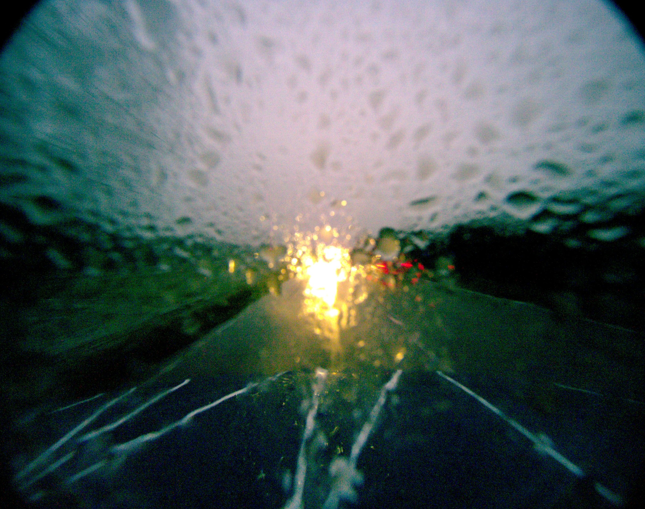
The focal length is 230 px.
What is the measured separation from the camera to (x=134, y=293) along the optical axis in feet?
110

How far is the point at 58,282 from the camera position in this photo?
6085 mm

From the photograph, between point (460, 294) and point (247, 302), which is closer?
point (247, 302)

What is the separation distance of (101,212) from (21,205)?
1.71m

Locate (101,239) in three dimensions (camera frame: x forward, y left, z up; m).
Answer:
(7.63, 7.50, 0.60)

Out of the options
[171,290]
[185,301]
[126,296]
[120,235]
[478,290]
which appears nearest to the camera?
[120,235]

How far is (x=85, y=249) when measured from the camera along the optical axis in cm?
703

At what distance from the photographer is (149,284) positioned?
43442 mm

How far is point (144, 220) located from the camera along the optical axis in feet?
26.5

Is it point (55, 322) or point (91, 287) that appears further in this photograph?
point (91, 287)

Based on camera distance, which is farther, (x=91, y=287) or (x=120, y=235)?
(x=91, y=287)

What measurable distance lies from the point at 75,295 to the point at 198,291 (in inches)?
688

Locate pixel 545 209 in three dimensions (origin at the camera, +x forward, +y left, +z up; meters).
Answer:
(12.52, -12.25, 2.65)

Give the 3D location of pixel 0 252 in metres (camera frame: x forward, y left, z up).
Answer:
(4.66, 6.65, 0.09)

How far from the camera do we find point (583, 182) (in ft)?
43.7

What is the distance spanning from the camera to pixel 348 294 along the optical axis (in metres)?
9.43

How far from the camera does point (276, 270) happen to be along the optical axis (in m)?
78.0

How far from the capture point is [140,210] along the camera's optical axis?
836cm

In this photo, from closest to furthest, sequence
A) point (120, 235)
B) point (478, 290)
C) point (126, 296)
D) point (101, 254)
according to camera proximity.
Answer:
point (101, 254) → point (120, 235) → point (478, 290) → point (126, 296)

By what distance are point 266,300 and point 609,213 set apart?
14402 millimetres

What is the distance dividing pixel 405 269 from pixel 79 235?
11.2 meters

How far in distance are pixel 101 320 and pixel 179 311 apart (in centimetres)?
550

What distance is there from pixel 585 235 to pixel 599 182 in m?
7.63
